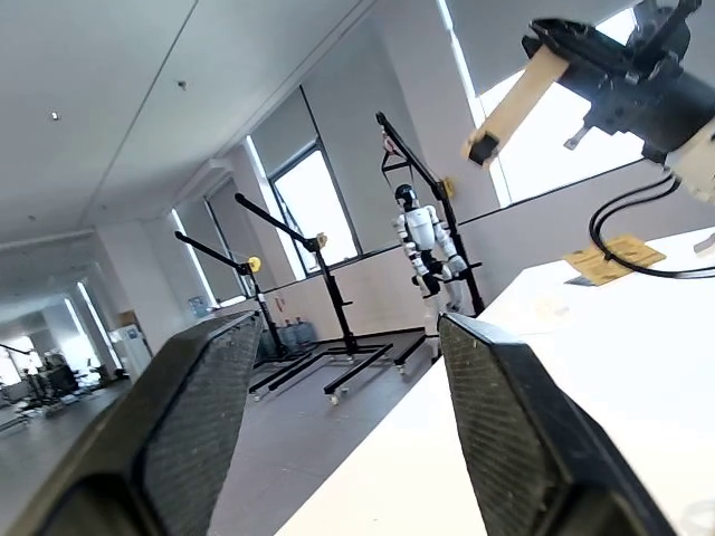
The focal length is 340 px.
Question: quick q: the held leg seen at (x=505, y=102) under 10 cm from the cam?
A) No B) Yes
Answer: A

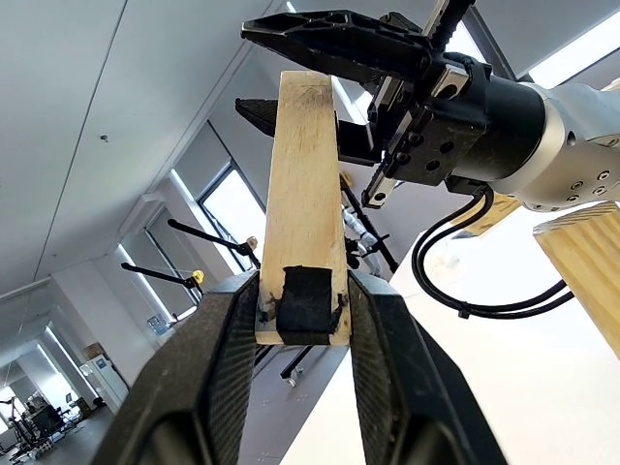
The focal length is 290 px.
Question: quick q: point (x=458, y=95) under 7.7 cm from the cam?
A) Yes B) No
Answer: B

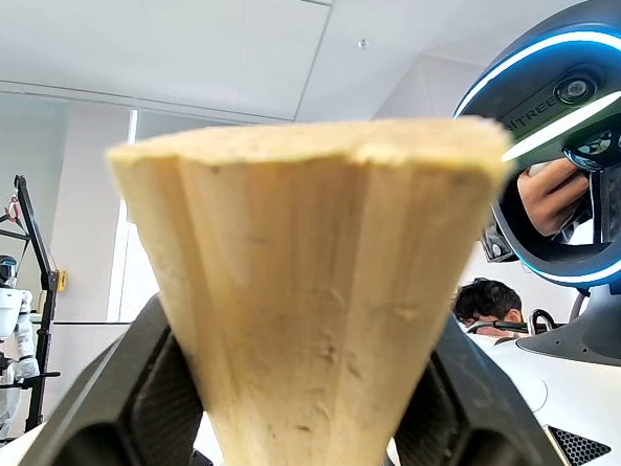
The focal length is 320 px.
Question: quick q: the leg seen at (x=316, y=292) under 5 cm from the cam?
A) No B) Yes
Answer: A

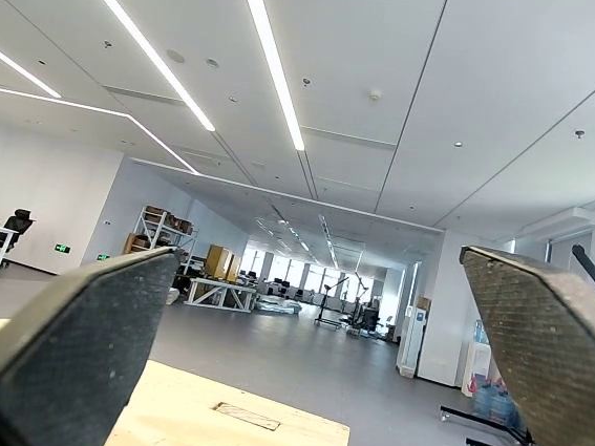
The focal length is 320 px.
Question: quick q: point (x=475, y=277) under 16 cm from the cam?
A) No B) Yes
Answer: B

